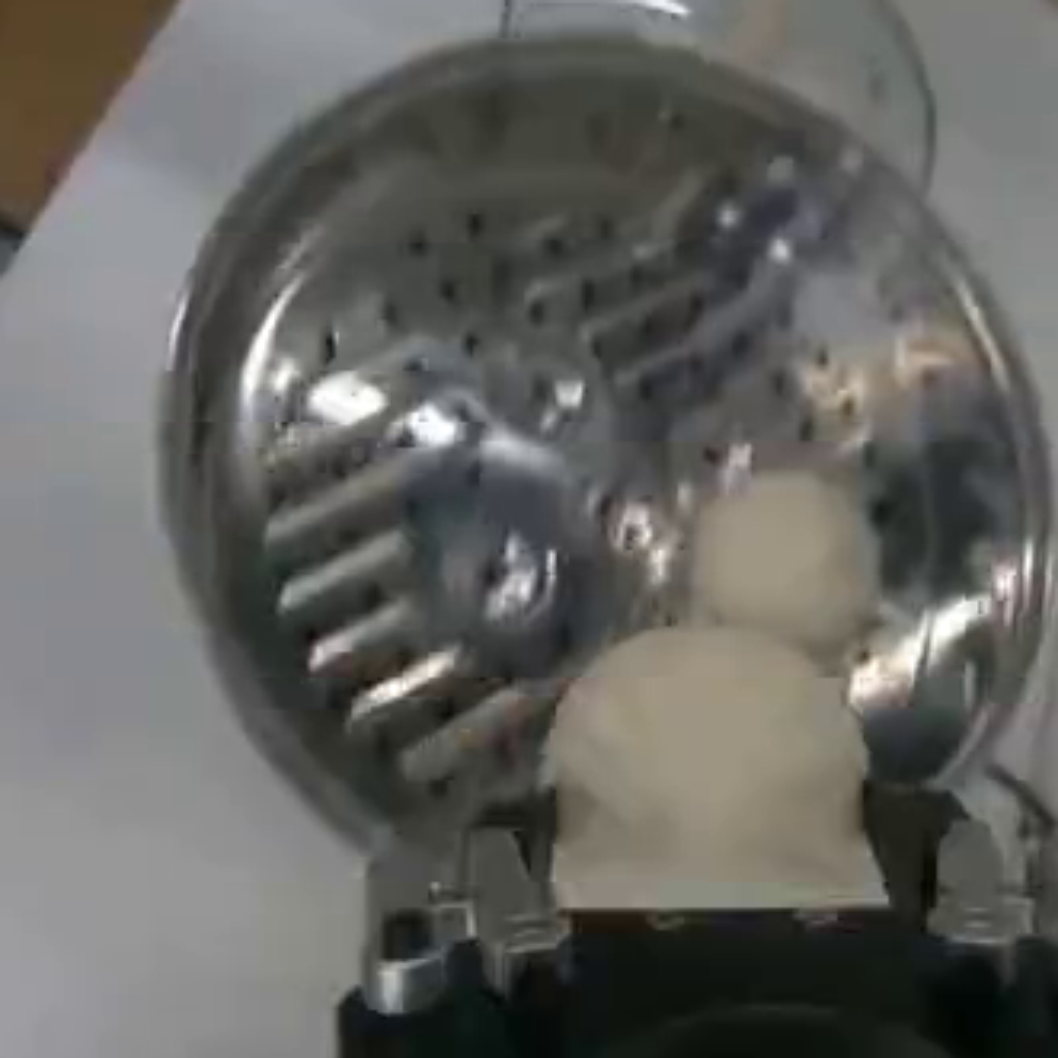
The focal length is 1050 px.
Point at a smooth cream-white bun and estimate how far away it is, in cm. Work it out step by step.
Location: (781, 573)
Edges: (699, 528), (876, 585)
Size in pixels = √((876 − 699)² + (585 − 528)²) = 186 px
Actual size ≈ 6.8 cm
Depth = focal length × actual size / size in pixels = 1050 × 6.8 / 186 = 38.4 cm
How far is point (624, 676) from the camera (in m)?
0.214
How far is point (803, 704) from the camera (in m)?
0.204
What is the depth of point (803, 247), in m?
0.432
